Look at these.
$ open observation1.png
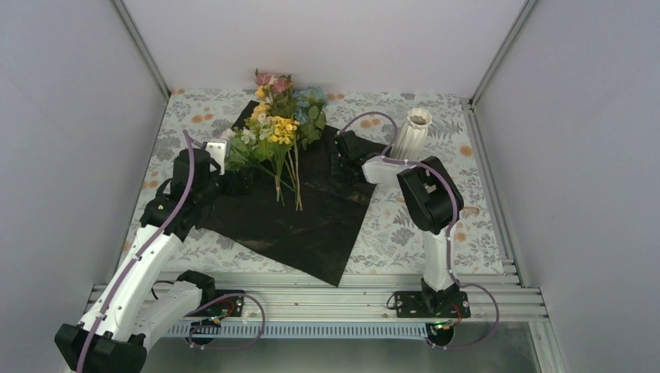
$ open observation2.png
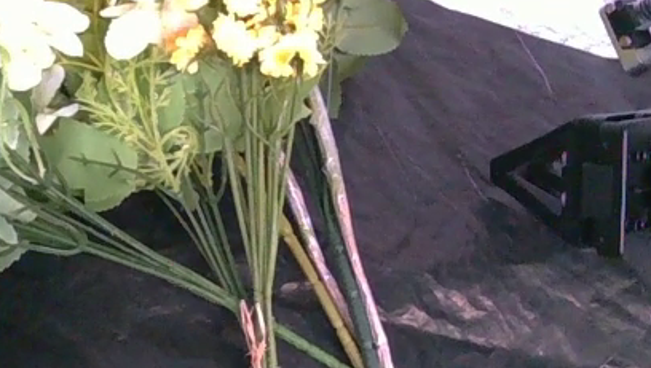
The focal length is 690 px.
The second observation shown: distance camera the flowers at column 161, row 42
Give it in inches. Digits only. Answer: 11.7
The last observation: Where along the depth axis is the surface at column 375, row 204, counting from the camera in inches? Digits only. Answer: 16.2
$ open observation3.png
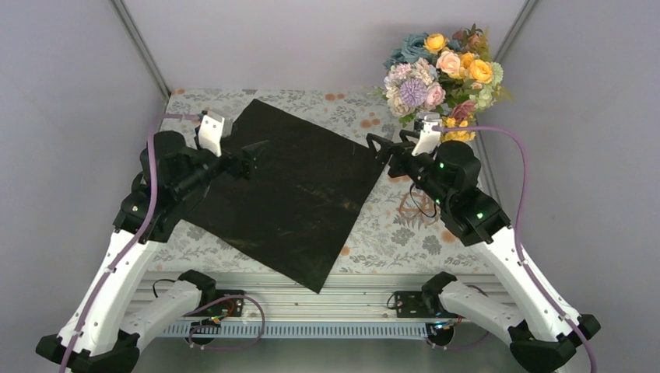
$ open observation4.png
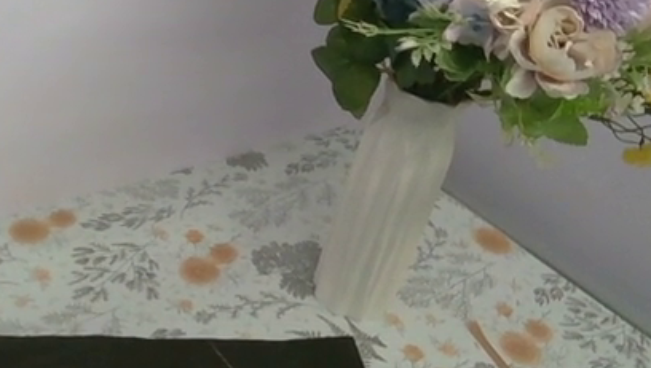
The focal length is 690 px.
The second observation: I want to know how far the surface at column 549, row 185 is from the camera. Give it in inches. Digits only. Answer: 17.0
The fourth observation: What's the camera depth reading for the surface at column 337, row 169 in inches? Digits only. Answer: 35.9
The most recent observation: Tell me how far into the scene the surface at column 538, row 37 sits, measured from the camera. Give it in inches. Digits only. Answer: 15.3
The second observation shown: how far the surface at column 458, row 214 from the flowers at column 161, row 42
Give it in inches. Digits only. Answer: 8.3
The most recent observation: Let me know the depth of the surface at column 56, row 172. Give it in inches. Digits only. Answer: 27.5
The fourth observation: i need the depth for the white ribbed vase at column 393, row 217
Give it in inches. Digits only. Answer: 24.1
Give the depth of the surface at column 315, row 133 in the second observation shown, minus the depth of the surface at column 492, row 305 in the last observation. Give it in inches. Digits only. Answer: -14.5
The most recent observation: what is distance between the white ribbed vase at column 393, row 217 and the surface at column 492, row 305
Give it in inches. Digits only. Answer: 8.5
